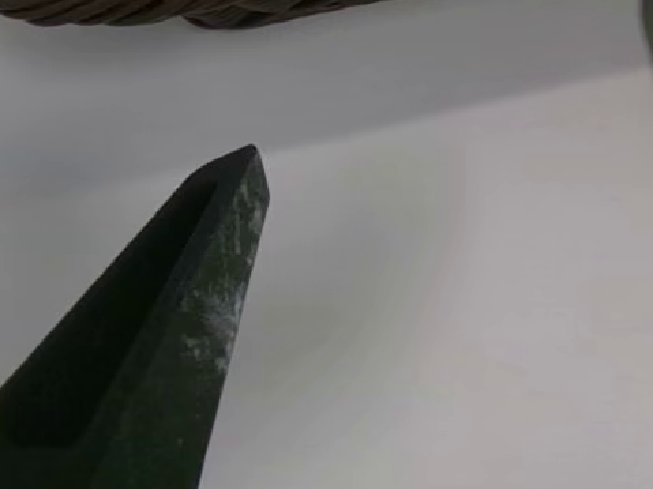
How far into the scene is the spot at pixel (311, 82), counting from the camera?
13.1 inches.

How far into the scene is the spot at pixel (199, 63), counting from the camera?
13.5 inches.

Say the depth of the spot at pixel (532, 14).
12.5 inches.

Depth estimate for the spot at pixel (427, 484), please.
11.6 inches.

